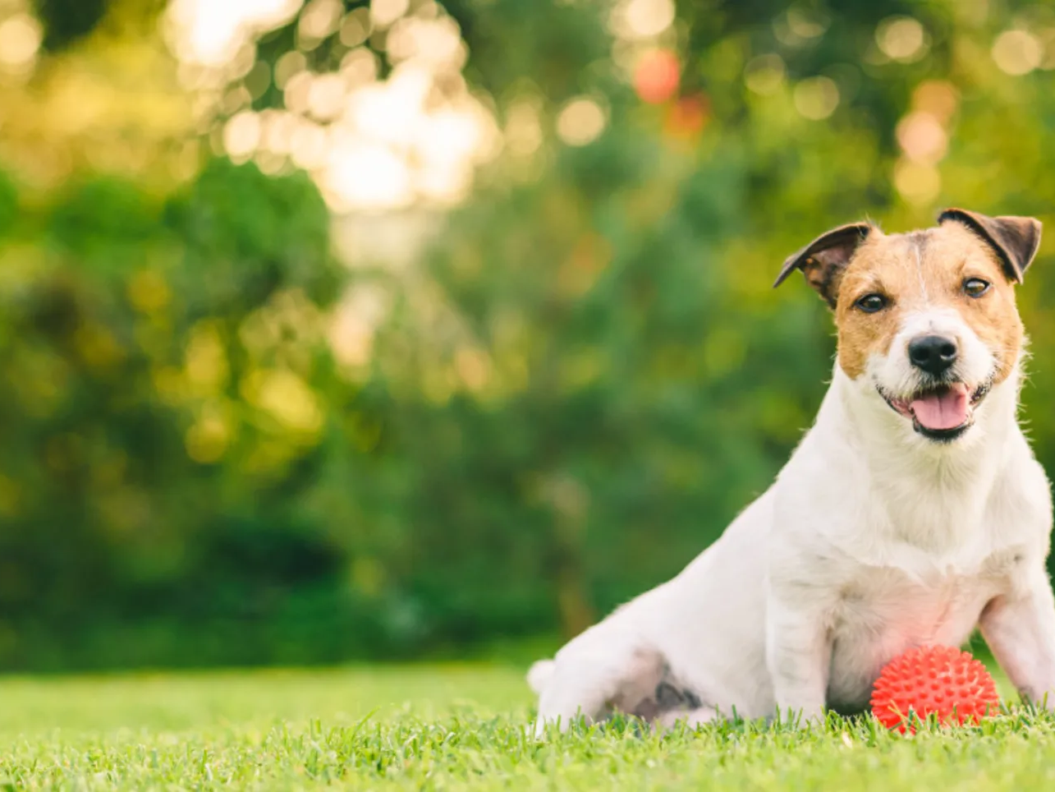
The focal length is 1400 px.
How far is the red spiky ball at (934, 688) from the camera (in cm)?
376.2
